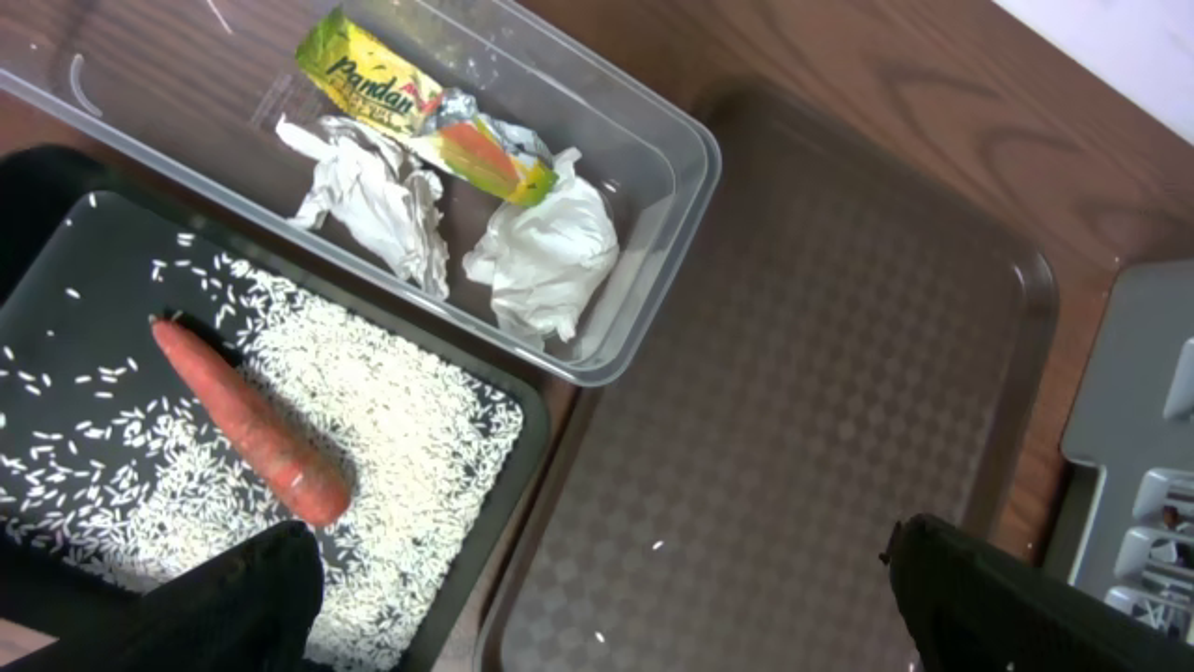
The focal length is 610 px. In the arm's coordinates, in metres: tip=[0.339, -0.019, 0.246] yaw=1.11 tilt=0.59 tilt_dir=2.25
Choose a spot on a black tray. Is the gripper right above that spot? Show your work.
Black tray: pixel (51, 180)
Where the gripper would land: (476, 427)
Offset right in the image: about -0.196 m
Offset up in the image: about 0.115 m
Image right, in the arm's axes = (cos(yaw), sin(yaw)) = (cos(1.11), sin(1.11)) = (0.445, 0.896)
Image up, in the arm's axes = (-sin(yaw), cos(yaw)) = (-0.896, 0.445)
Move = offset right * image right + offset up * image up = -0.196 * (0.445, 0.896) + 0.115 * (-0.896, 0.445) = (-0.190, -0.124) m
New position = tip + move = (0.339, -0.019) + (-0.190, -0.124) = (0.149, -0.143) m
Distance to move = sqrt((-0.190)^2 + (-0.124)^2) = 0.227 m
Lined up (within 0.02 m)? 0.227 >= 0.02, so no
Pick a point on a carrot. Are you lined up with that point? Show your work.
Carrot: pixel (305, 478)
Where the gripper would land: (476, 427)
Offset right in the image: about -0.083 m
Offset up in the image: about -0.022 m
Image right, in the arm's axes = (cos(yaw), sin(yaw)) = (cos(1.11), sin(1.11)) = (0.445, 0.896)
Image up, in the arm's axes = (-sin(yaw), cos(yaw)) = (-0.896, 0.445)
Move = offset right * image right + offset up * image up = -0.083 * (0.445, 0.896) + (-0.022) * (-0.896, 0.445) = (-0.017, -0.084) m
New position = tip + move = (0.339, -0.019) + (-0.017, -0.084) = (0.322, -0.103) m
Distance to move = sqrt((-0.017)^2 + (-0.084)^2) = 0.086 m
Lined up (within 0.02 m)? 0.086 >= 0.02, so no
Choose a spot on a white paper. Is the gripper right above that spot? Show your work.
White paper: pixel (375, 187)
Where the gripper would land: (476, 427)
Offset right in the image: about -0.054 m
Offset up in the image: about 0.120 m
Image right, in the arm's axes = (cos(yaw), sin(yaw)) = (cos(1.11), sin(1.11)) = (0.445, 0.896)
Image up, in the arm's axes = (-sin(yaw), cos(yaw)) = (-0.896, 0.445)
Move = offset right * image right + offset up * image up = -0.054 * (0.445, 0.896) + 0.120 * (-0.896, 0.445) = (-0.132, 0.005) m
New position = tip + move = (0.339, -0.019) + (-0.132, 0.005) = (0.207, -0.014) m
Distance to move = sqrt((-0.132)^2 + 0.005^2) = 0.132 m
Lined up (within 0.02 m)? 0.132 >= 0.02, so no
